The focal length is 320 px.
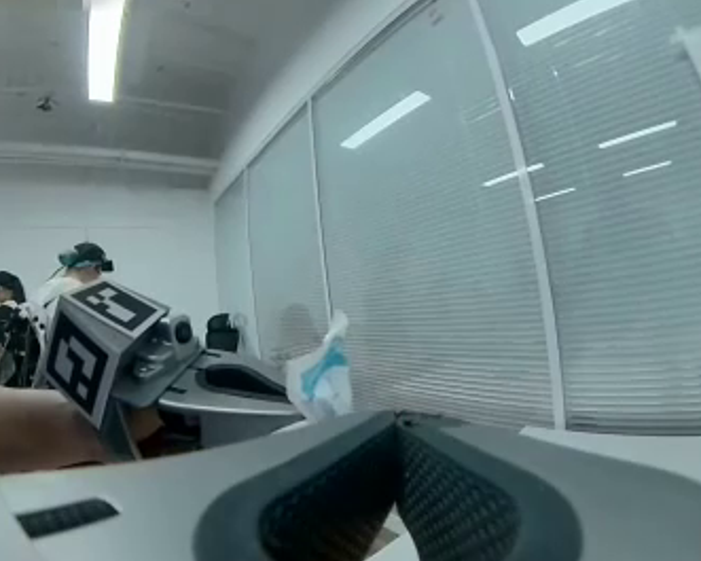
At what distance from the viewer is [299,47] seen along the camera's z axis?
5.832 ft

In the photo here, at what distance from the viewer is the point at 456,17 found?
0.904 metres

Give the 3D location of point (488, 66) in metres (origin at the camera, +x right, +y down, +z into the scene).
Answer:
(0.438, -0.702, 0.842)

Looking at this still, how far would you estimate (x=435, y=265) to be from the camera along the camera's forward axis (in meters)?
1.106

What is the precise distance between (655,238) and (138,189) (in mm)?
4115

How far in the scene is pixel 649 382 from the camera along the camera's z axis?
0.579m

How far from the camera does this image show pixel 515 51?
759mm

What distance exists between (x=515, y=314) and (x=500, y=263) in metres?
0.162

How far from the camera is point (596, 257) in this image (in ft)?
2.211

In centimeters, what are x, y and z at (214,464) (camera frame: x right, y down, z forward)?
(-3.6, 4.8, 7.6)

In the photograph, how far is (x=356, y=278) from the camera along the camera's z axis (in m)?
1.475

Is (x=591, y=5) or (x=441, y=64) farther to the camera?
(x=441, y=64)

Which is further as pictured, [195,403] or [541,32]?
[541,32]

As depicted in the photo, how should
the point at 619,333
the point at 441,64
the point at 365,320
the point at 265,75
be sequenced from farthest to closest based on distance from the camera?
1. the point at 265,75
2. the point at 365,320
3. the point at 441,64
4. the point at 619,333

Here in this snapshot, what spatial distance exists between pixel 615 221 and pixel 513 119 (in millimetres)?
427

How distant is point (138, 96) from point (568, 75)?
3.876 metres

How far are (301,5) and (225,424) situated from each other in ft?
8.307

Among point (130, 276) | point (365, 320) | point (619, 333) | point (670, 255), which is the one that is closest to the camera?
point (670, 255)

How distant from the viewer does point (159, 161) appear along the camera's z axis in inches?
116.08

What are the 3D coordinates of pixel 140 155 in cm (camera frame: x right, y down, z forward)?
(-214.1, -119.3, 282.0)

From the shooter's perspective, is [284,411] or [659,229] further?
[659,229]

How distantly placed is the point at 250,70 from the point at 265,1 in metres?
0.628

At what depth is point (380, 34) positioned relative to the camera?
120.7 cm
